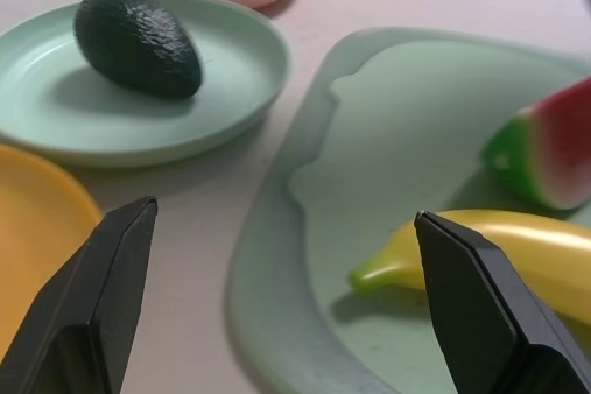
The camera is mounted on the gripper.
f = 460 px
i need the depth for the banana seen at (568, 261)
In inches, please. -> approx. 6.7 in
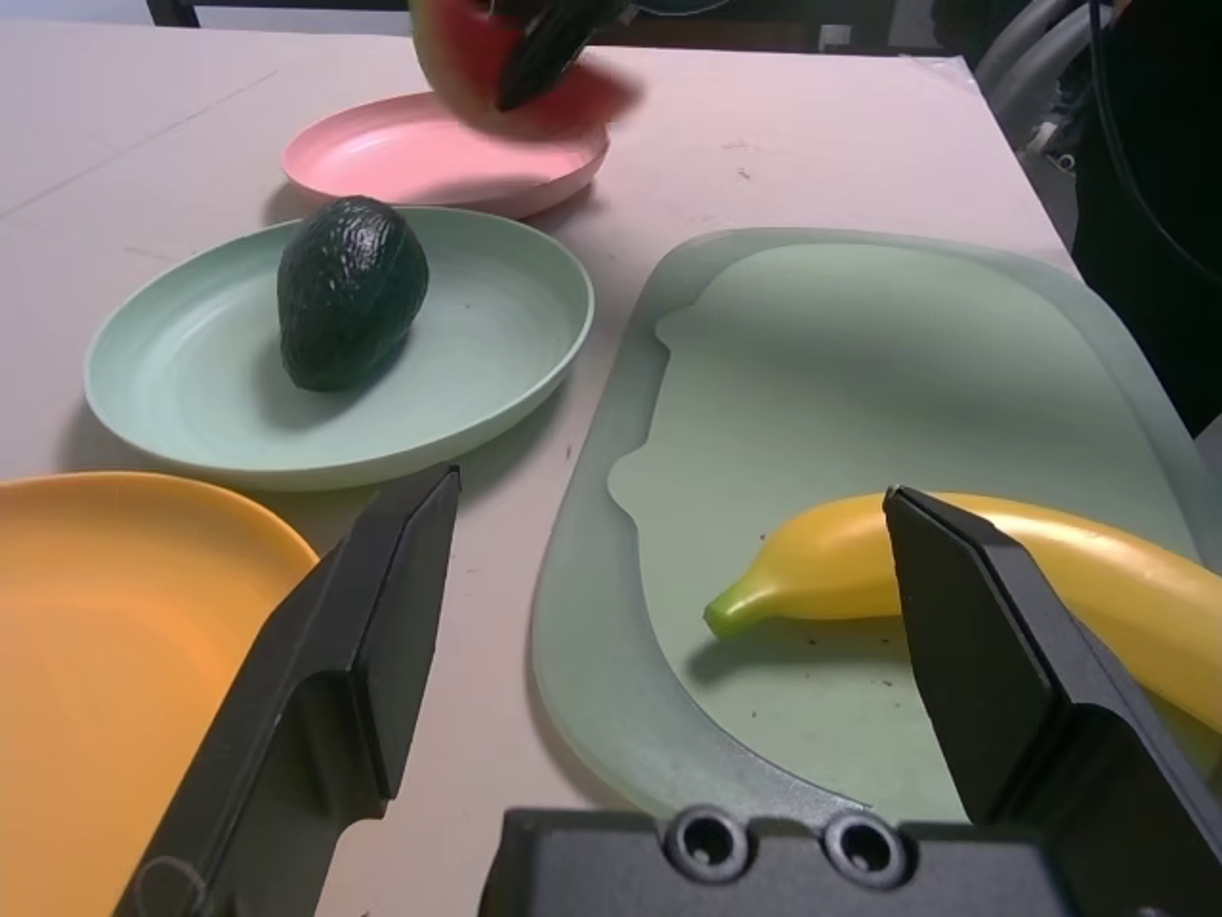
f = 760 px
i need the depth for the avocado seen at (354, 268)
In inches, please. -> approx. 11.3 in
